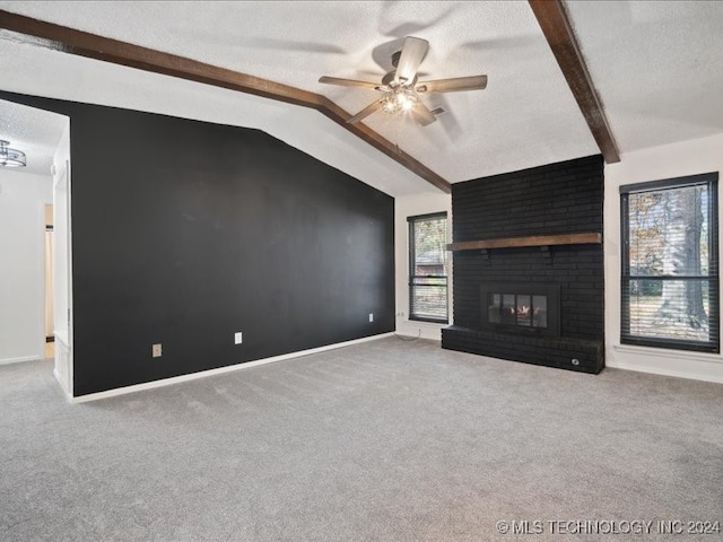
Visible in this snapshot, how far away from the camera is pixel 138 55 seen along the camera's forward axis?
255cm

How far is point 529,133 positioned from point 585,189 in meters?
1.02

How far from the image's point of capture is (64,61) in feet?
8.67

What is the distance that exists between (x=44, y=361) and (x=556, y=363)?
249 inches

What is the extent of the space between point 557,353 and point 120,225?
188 inches

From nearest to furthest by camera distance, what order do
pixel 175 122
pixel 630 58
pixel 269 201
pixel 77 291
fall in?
1. pixel 630 58
2. pixel 77 291
3. pixel 175 122
4. pixel 269 201

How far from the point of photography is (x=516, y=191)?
4.75m

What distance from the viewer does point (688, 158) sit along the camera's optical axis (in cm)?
368

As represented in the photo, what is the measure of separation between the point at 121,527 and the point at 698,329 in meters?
5.02

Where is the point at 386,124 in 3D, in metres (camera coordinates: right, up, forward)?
(0.29, 1.66, 4.08)

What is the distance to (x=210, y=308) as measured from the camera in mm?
3949

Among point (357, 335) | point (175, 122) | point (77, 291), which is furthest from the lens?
point (357, 335)

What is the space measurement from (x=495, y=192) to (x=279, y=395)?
381 cm

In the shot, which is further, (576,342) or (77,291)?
(576,342)

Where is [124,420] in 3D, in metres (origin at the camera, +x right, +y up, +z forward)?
(-1.85, -1.17, 2.80)

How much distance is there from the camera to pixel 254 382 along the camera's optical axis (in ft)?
12.1

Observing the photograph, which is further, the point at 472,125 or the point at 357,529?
the point at 472,125

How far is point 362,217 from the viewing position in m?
5.66

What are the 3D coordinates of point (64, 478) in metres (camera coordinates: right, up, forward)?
(-1.70, -1.19, 2.06)

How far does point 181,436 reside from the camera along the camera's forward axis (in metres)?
2.53

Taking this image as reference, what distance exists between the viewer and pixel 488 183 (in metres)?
5.03

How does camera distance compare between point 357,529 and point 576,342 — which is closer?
point 357,529

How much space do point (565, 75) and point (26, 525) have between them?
4.30 meters
